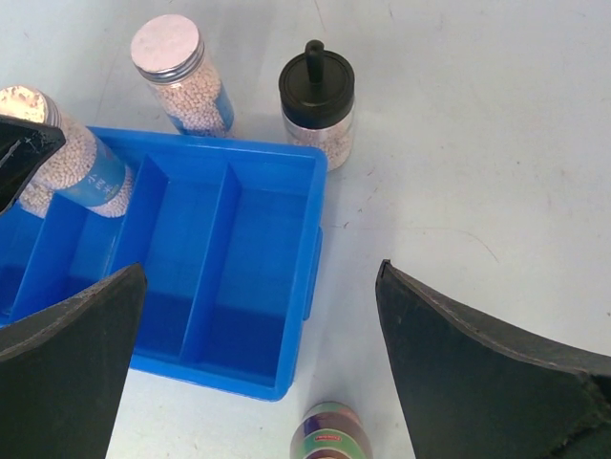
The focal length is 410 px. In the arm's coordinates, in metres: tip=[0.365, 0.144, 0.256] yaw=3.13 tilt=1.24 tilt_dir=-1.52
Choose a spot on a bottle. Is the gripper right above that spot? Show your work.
Bottle: at (174, 64)
Where the gripper would land: (300, 326)
Error right in the image: about -0.082 m
Error up in the image: about 0.186 m
Image right, in the arm's axes = (cos(yaw), sin(yaw)) = (cos(3.13), sin(3.13)) = (-1.000, 0.012)
Image up, in the arm's axes = (-sin(yaw), cos(yaw)) = (-0.012, -1.000)
Move = error right * image right + error up * image up = -0.082 * (-1.000, 0.012) + 0.186 * (-0.012, -1.000) = (0.080, -0.187) m
Goal = tip + move = (0.365, 0.144) + (0.080, -0.187) = (0.445, -0.043) m
Length of the move = sqrt(0.080^2 + (-0.187)^2) = 0.203 m
Lined up (within 0.02 m)? 0.203 >= 0.02, so no
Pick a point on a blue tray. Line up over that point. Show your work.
Blue tray: at (219, 229)
Where the gripper would land: (300, 326)
Error right in the image: about -0.075 m
Error up in the image: about 0.093 m
Image right, in the arm's axes = (cos(yaw), sin(yaw)) = (cos(3.13), sin(3.13)) = (-1.000, 0.012)
Image up, in the arm's axes = (-sin(yaw), cos(yaw)) = (-0.012, -1.000)
Move = error right * image right + error up * image up = -0.075 * (-1.000, 0.012) + 0.093 * (-0.012, -1.000) = (0.074, -0.094) m
Goal = tip + move = (0.365, 0.144) + (0.074, -0.094) = (0.439, 0.050) m
Length of the move = sqrt(0.074^2 + (-0.094)^2) = 0.120 m
Lined up before moving (within 0.02 m)? 0.120 >= 0.02, so no
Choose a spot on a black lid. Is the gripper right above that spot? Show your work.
Black lid: at (317, 76)
Where the gripper would land: (300, 326)
Error right in the image: about 0.023 m
Error up in the image: about 0.184 m
Image right, in the arm's axes = (cos(yaw), sin(yaw)) = (cos(3.13), sin(3.13)) = (-1.000, 0.012)
Image up, in the arm's axes = (-sin(yaw), cos(yaw)) = (-0.012, -1.000)
Move = error right * image right + error up * image up = 0.023 * (-1.000, 0.012) + 0.184 * (-0.012, -1.000) = (-0.025, -0.184) m
Goal = tip + move = (0.365, 0.144) + (-0.025, -0.184) = (0.340, -0.040) m
Length of the move = sqrt((-0.025)^2 + (-0.184)^2) = 0.186 m
Lined up (within 0.02 m)? 0.186 >= 0.02, so no
